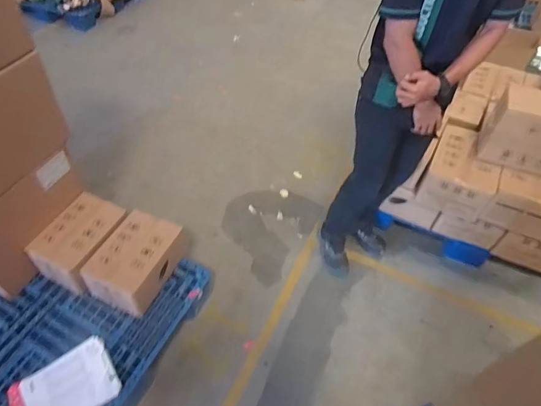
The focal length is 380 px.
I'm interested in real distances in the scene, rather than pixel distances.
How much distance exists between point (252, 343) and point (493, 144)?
48.47 inches

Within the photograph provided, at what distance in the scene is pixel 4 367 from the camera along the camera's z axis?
124.3cm

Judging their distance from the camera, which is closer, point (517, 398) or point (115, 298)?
point (517, 398)

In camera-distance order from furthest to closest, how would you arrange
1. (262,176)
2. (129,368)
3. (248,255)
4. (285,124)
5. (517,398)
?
1. (285,124)
2. (262,176)
3. (248,255)
4. (129,368)
5. (517,398)

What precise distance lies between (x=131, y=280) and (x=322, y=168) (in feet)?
4.129

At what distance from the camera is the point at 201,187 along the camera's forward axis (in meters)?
2.074

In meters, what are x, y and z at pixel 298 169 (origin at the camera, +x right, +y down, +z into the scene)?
(0.148, -0.186, 2.196)

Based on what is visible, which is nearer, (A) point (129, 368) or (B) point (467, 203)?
(A) point (129, 368)

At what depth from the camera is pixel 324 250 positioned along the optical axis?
180.2cm

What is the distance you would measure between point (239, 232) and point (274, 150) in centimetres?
62.6

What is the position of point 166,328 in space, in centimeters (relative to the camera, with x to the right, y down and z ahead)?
(-39.8, 48.0, 140.5)

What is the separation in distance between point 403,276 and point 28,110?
1756mm

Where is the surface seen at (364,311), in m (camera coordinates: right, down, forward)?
(0.394, 0.468, 1.683)

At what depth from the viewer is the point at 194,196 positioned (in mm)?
2031

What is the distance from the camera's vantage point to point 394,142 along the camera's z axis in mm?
1461

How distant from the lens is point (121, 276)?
1.387 metres

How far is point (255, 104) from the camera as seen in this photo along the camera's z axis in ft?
8.669

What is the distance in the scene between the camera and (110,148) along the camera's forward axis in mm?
2045

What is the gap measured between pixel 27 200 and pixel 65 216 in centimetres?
16.6

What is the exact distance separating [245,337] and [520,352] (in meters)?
0.931

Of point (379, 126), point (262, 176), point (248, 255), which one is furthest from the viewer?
point (262, 176)

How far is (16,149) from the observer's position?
1224mm

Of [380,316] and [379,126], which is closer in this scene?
[379,126]
